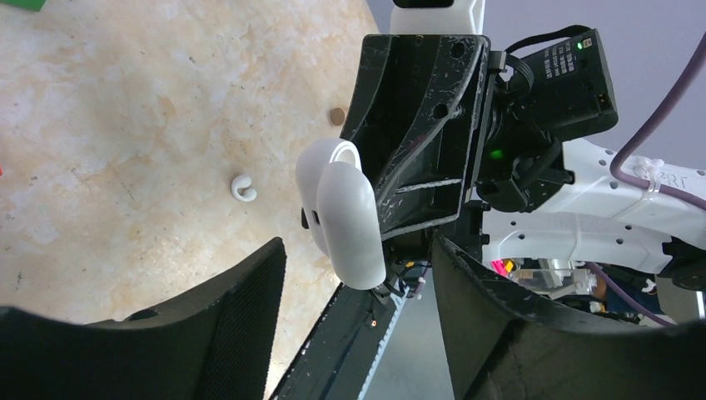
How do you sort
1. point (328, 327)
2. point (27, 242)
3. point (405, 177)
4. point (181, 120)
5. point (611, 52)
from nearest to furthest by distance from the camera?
1. point (405, 177)
2. point (27, 242)
3. point (181, 120)
4. point (328, 327)
5. point (611, 52)

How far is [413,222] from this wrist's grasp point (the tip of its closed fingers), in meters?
0.060

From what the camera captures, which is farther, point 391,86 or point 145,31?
point 145,31

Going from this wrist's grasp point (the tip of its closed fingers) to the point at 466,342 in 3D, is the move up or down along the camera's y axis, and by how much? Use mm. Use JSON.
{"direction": "down", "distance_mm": 21}

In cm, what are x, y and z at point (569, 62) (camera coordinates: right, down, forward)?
(13.6, -8.9, 23.1)

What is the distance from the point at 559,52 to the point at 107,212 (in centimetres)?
34.2

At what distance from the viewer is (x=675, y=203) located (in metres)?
0.316

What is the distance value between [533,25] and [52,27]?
602mm

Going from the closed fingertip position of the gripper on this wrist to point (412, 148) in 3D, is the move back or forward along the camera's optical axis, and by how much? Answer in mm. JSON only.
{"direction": "forward", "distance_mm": 29}

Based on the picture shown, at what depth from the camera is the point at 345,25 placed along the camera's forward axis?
0.548 meters

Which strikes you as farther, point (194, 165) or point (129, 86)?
point (194, 165)

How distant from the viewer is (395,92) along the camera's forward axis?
0.216 metres

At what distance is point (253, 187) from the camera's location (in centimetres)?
37.8

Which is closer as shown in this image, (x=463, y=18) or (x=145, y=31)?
(x=463, y=18)

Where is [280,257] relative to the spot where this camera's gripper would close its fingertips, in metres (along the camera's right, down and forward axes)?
(-0.030, 0.003, -0.012)

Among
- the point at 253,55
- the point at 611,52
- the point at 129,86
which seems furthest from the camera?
the point at 611,52

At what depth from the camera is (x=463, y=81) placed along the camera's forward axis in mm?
181

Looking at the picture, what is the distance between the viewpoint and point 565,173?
1.020 ft

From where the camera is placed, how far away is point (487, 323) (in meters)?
0.087

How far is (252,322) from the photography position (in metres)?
0.101

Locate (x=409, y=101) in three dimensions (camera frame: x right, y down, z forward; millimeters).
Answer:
(30, -58, 212)

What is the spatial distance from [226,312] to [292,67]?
0.413m

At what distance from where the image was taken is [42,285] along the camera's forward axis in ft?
0.767

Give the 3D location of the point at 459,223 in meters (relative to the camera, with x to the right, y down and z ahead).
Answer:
(0.129, 0.030, 0.463)

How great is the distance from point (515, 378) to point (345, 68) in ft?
1.701

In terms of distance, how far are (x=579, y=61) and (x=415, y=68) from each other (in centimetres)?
11.0

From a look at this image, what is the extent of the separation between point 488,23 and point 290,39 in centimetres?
34.0
